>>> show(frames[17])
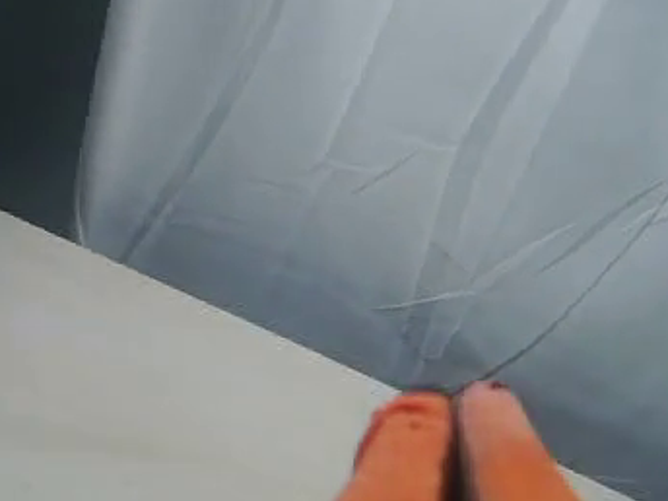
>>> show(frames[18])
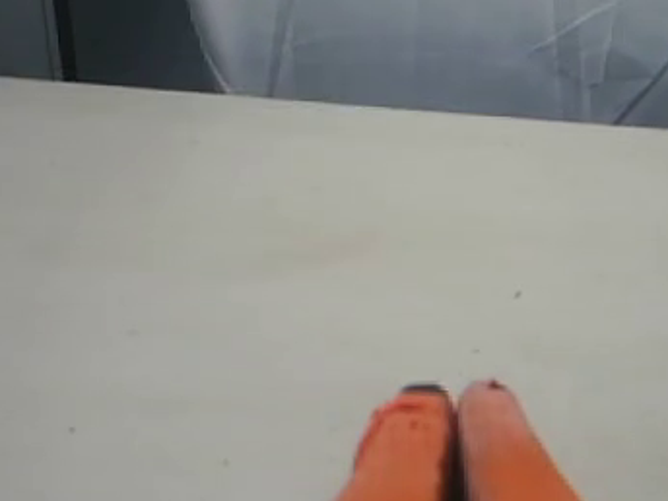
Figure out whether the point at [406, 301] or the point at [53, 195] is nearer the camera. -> Pretty sure it's the point at [406, 301].
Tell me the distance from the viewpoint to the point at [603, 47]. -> The depth is 0.746 m.
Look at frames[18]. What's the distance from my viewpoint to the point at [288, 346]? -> Somewhere near 0.451 m.
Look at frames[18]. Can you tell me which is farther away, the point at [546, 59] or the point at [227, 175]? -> The farther one is the point at [546, 59].
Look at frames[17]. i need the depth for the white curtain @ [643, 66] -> It's roughly 0.709 m from the lens.
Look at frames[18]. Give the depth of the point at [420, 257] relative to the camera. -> I'd estimate 0.520 m.
